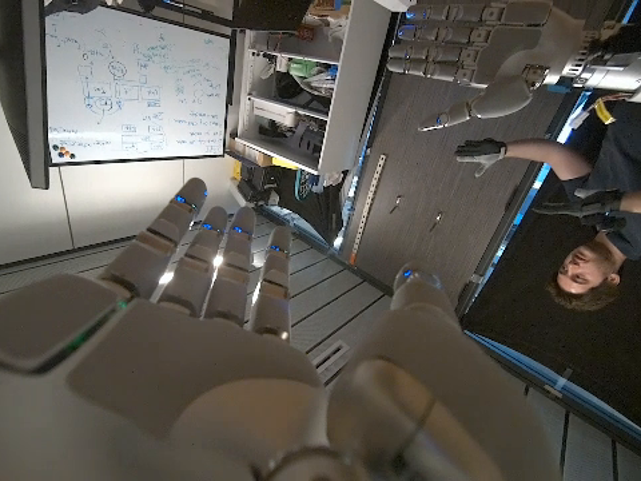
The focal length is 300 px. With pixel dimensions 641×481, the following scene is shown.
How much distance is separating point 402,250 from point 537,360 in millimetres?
1030

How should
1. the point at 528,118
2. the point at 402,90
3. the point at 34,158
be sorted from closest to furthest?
the point at 34,158 → the point at 528,118 → the point at 402,90

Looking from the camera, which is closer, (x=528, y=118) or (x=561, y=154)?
(x=561, y=154)

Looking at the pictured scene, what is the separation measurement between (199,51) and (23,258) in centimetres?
172.6

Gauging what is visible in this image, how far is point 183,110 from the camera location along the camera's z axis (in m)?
1.92

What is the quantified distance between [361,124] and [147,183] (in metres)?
1.66

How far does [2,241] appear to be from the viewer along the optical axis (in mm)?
1605

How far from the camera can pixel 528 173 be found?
182.5 centimetres

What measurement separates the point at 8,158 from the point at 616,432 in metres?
3.87

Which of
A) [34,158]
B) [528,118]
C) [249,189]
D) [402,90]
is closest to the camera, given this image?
[34,158]

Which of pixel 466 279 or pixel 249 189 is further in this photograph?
pixel 249 189

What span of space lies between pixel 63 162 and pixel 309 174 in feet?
5.41

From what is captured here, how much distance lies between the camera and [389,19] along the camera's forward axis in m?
1.96

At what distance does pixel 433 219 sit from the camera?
218.2 centimetres

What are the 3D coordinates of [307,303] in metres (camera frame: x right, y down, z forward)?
(-0.103, 0.427, 2.145)

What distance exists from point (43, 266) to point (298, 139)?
196.3 centimetres

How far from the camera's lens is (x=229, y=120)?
7.785 ft

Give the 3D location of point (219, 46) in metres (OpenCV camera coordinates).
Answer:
(-0.690, -1.215, 1.955)

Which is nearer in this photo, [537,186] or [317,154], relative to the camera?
[537,186]

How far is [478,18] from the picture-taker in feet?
1.14

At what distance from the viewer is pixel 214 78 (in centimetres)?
200.1

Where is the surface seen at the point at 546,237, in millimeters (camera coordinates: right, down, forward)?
(1277, -15, 1894)

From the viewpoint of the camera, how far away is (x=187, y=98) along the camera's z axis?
1.91 m
